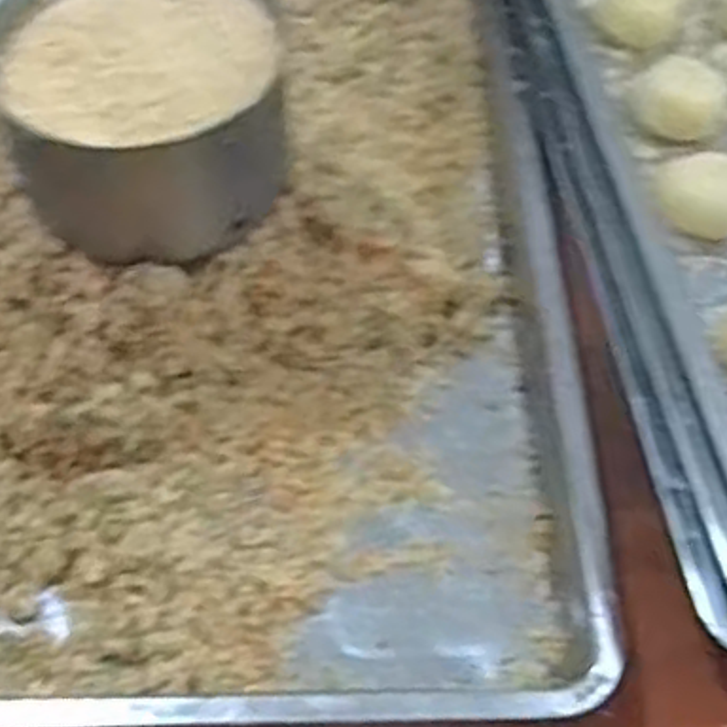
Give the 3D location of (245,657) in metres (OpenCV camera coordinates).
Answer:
(-0.056, 0.139, 0.503)

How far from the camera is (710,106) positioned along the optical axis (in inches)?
25.54

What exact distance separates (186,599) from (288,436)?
0.343 ft

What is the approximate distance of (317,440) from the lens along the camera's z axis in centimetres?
57.8

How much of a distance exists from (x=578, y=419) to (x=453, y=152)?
0.796 feet

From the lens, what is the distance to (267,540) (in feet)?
1.783

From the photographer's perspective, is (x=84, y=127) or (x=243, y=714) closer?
(x=243, y=714)

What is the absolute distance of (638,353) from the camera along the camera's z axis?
55.2 centimetres

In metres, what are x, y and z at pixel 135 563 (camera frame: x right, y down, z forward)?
(-0.111, 0.097, 0.520)

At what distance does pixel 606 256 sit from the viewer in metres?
0.588

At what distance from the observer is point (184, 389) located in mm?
547

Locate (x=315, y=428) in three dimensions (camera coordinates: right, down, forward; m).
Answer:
(-0.026, 0.036, 0.583)

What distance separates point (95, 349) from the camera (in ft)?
1.716

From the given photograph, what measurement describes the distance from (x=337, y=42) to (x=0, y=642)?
0.464 meters

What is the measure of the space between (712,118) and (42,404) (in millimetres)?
414

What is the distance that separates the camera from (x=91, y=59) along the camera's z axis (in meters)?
0.538

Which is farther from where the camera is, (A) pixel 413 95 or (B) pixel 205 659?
(A) pixel 413 95

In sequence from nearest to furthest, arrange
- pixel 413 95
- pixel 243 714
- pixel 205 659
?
1. pixel 243 714
2. pixel 205 659
3. pixel 413 95

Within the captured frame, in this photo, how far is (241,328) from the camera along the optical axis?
55.9 cm

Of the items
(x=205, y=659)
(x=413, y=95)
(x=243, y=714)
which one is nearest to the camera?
(x=243, y=714)

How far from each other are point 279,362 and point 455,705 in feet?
0.690

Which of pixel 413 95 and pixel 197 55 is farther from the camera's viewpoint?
pixel 413 95

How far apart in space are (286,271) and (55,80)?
0.142 metres
